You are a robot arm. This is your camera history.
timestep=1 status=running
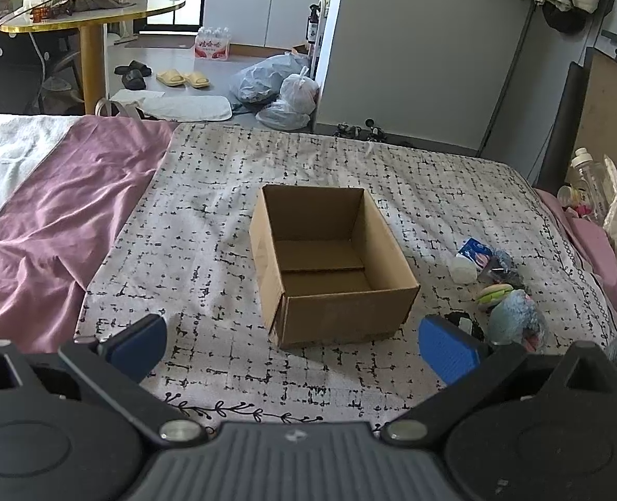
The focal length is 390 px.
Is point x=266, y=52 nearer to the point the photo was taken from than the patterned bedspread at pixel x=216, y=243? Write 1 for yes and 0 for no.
0
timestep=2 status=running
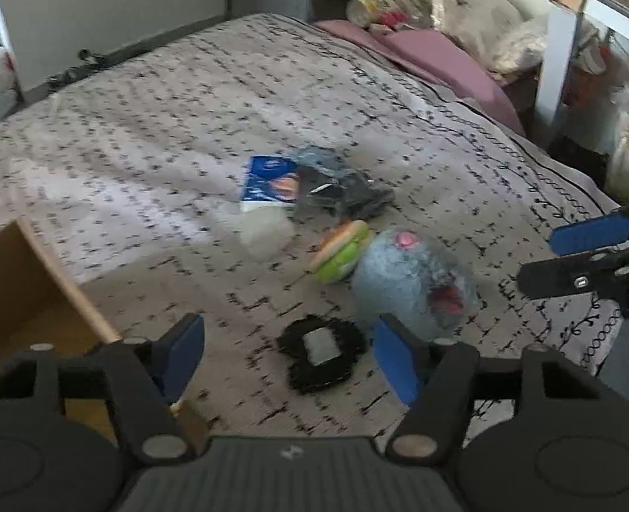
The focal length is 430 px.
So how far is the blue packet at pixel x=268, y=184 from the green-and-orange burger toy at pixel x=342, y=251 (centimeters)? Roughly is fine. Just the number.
12
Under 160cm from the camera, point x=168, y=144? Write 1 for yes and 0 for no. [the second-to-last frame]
1
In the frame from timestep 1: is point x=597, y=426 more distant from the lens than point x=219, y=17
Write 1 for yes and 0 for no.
0
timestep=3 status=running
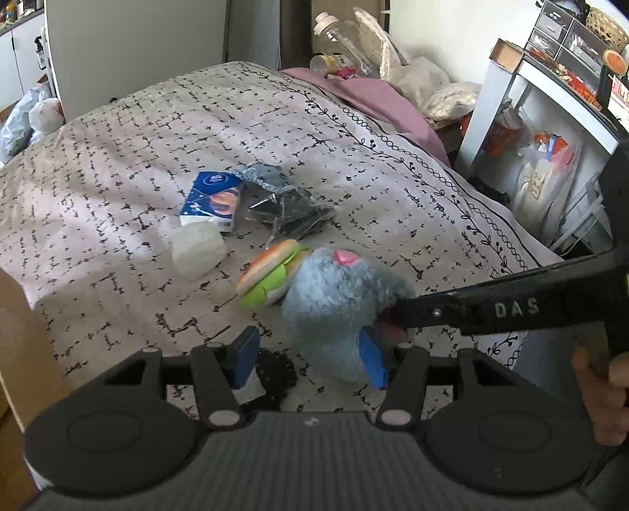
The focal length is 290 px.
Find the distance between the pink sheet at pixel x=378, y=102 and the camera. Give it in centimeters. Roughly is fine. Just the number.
49
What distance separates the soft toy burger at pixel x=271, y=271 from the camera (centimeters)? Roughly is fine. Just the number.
19
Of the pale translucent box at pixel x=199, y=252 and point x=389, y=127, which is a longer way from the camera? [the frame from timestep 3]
point x=389, y=127
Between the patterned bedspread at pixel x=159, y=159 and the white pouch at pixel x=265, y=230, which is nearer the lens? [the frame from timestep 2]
white pouch
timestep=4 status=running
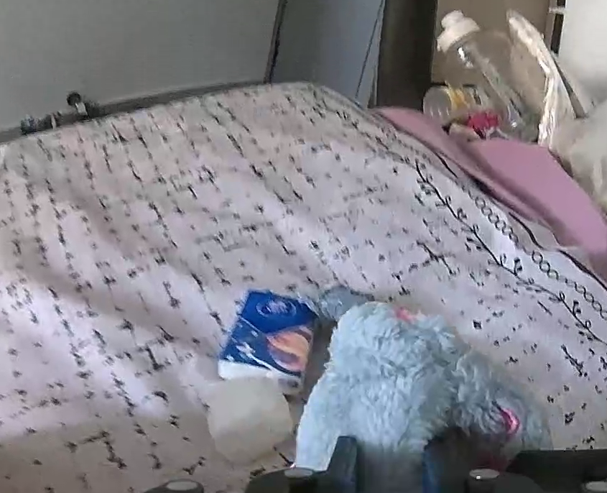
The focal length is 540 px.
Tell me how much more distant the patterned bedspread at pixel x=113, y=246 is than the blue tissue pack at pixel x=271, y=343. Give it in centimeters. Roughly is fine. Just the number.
9
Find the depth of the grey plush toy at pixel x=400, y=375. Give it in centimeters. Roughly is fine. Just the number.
15
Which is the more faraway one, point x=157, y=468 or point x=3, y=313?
point x=3, y=313
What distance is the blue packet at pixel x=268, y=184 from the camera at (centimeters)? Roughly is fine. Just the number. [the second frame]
40
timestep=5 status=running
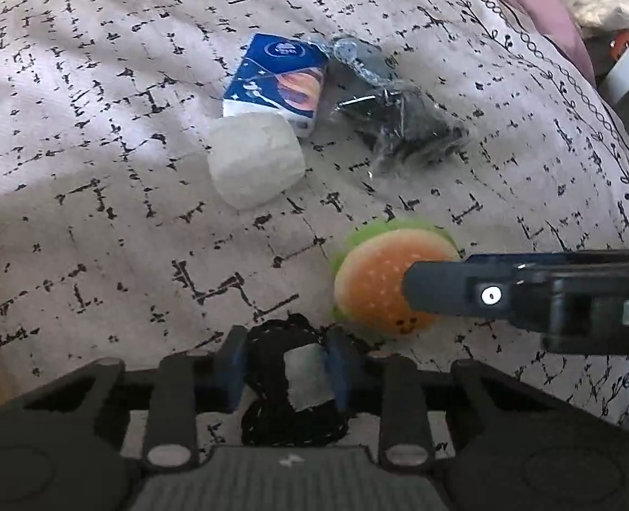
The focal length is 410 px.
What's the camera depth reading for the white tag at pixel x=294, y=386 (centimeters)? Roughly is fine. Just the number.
14
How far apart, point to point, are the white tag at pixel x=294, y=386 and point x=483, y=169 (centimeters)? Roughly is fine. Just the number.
20
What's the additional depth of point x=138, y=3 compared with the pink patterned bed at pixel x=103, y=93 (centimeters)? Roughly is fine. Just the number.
4
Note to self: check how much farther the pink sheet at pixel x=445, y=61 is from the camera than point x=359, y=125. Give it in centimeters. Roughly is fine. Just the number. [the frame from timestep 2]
11
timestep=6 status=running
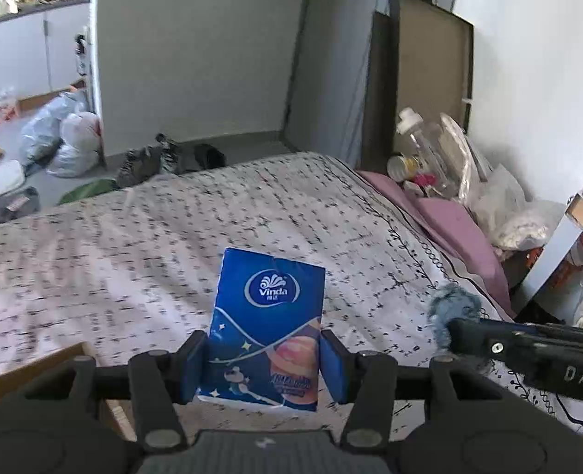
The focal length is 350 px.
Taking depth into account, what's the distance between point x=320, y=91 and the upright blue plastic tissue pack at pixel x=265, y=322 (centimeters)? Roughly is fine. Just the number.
150
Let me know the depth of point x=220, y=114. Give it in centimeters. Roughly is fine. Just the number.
154
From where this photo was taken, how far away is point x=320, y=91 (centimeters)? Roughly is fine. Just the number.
146
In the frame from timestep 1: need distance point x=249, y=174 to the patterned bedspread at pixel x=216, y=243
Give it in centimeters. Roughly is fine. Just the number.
21
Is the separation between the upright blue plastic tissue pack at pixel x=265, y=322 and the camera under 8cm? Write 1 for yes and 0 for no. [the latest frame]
0
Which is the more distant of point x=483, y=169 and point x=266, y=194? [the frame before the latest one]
point x=483, y=169
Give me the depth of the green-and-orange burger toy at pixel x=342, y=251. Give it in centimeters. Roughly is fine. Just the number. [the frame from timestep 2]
32
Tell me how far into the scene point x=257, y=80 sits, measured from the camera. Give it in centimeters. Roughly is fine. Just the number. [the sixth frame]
152
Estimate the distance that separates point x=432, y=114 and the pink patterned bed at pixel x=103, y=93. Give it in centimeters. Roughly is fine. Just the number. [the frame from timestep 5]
20
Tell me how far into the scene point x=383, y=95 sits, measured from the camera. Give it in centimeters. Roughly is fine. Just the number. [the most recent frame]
72
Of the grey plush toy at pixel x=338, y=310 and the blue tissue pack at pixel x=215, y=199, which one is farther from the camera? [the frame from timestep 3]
blue tissue pack
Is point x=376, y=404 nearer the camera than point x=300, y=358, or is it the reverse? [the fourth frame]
point x=376, y=404
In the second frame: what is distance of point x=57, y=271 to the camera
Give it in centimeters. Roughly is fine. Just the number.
23
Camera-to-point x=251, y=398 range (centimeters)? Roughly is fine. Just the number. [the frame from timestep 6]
12
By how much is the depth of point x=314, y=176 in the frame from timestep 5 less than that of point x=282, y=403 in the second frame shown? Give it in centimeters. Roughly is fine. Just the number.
8
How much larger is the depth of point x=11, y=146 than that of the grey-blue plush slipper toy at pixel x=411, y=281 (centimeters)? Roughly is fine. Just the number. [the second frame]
17
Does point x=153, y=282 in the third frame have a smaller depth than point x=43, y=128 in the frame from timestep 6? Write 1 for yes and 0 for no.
1
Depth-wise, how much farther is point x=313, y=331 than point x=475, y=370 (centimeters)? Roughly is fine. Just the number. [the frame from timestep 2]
22
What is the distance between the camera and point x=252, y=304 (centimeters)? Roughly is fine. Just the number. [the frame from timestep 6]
14
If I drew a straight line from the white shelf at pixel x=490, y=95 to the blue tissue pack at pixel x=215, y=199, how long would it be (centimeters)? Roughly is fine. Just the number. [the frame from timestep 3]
43
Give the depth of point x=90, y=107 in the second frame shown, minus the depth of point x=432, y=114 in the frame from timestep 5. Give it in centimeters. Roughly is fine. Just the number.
30
